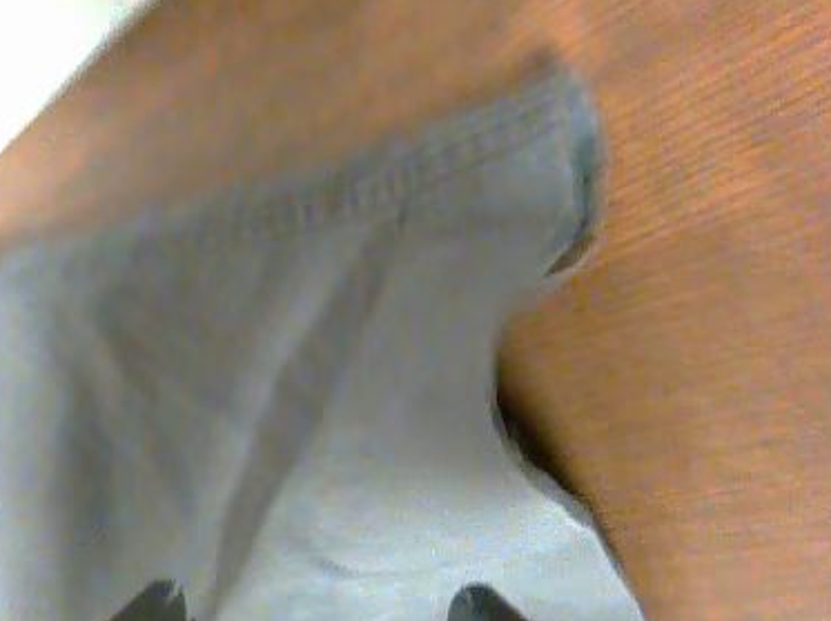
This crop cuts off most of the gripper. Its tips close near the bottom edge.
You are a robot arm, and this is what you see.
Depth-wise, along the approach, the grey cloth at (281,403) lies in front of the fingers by 0.136 m.
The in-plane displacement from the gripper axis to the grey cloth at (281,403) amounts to 0.012 m left and 0.042 m down.
